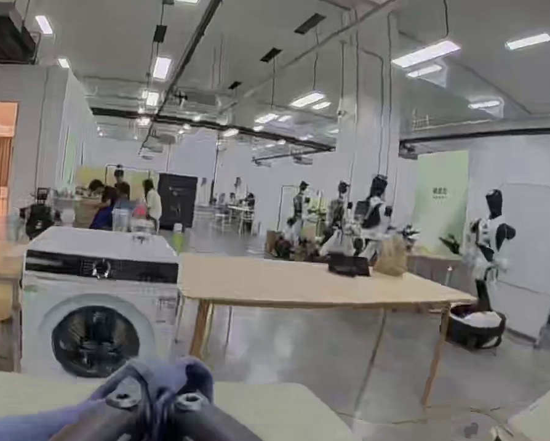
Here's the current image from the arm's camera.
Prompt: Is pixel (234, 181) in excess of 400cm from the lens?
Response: yes

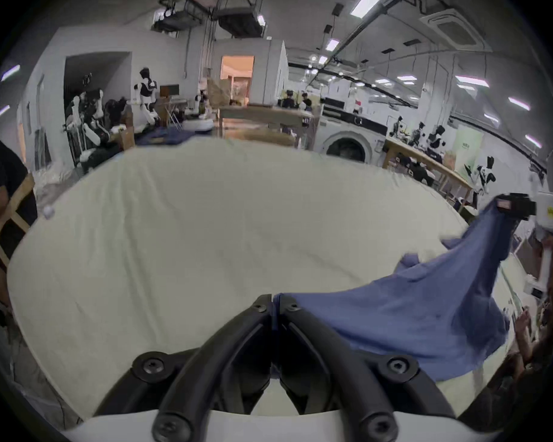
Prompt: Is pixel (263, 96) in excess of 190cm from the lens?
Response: yes

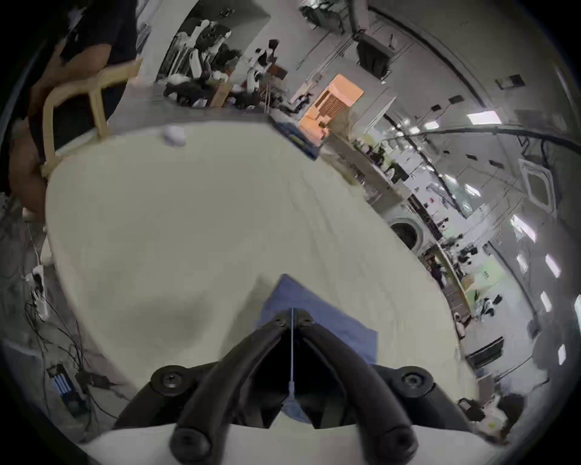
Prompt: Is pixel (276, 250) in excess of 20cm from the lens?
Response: yes

